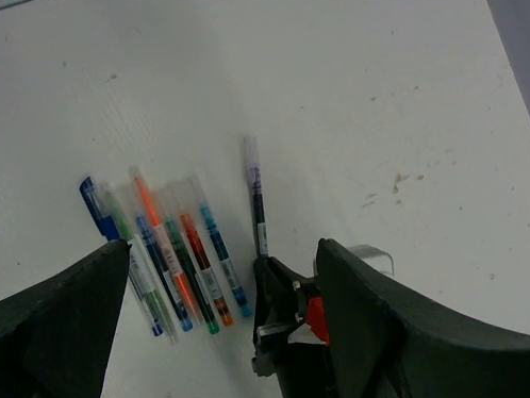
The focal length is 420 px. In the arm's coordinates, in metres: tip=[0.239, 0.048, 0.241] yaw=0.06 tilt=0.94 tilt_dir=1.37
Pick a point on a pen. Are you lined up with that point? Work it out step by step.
Pen: pixel (160, 196)
Spot straight below the gripper: (149, 225)
Error right in the picture ≈ 0.009 m
Error up in the picture ≈ 0.026 m
Picture right, in the arm's axes = (cos(yaw), sin(yaw)) = (cos(0.06), sin(0.06)) = (0.998, 0.060)
Picture up, in the arm's axes = (-sin(yaw), cos(yaw)) = (-0.060, 0.998)
Move = error right × picture right + error up × picture up = 0.009 × (0.998, 0.060) + 0.026 × (-0.060, 0.998) = (0.007, 0.026) m
Target = tip + move = (0.239, 0.048) + (0.007, 0.026) = (0.246, 0.074) m
Distance to move = √(0.007² + 0.026²) = 0.027 m
Lined up (within 0.02 m)? 0.027 ≥ 0.02, so no
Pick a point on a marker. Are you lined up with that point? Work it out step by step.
Marker: pixel (204, 209)
Spot straight below the gripper: (149, 225)
Error right in the picture ≈ 0.049 m
Error up in the picture ≈ 0.014 m
Picture right, in the arm's axes = (cos(yaw), sin(yaw)) = (cos(0.06), sin(0.06)) = (0.998, 0.060)
Picture up, in the arm's axes = (-sin(yaw), cos(yaw)) = (-0.060, 0.998)
Move = error right × picture right + error up × picture up = 0.049 × (0.998, 0.060) + 0.014 × (-0.060, 0.998) = (0.048, 0.017) m
Target = tip + move = (0.239, 0.048) + (0.048, 0.017) = (0.287, 0.065) m
Distance to move = √(0.048² + 0.017²) = 0.051 m
Lined up (within 0.02 m)? 0.051 ≥ 0.02, so no
